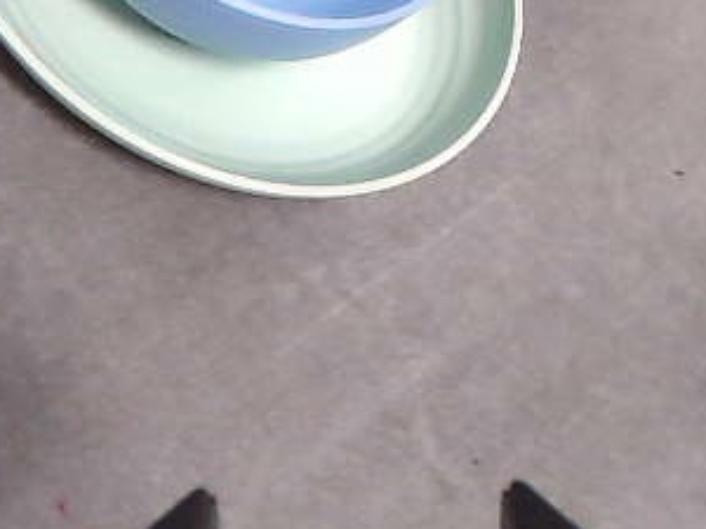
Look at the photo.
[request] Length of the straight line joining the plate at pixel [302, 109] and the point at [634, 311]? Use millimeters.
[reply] My estimate is 144 millimeters.
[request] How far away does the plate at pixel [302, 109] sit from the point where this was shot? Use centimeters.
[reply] 35.8 centimeters from the camera.
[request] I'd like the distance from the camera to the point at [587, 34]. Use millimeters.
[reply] The camera is 439 millimeters from the point at [587, 34].
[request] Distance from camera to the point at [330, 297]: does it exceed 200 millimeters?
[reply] yes
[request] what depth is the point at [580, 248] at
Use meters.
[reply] Roughly 0.395 meters.
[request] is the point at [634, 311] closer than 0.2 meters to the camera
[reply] no
